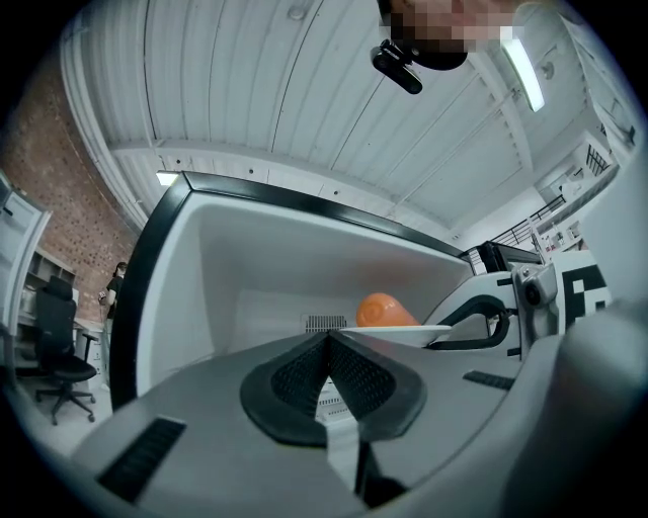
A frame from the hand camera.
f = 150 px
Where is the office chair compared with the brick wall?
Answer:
The black office chair is in front of the brick wall, on the left side of the view.
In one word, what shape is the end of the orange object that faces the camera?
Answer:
Round
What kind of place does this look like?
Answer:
It looks like an indoor workspace with a white ceiling and office furniture.
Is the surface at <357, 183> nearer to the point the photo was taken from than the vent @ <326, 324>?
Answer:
no
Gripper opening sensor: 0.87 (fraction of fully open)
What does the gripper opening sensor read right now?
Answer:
The gripper opening sensor reads 0.87 of fully open.
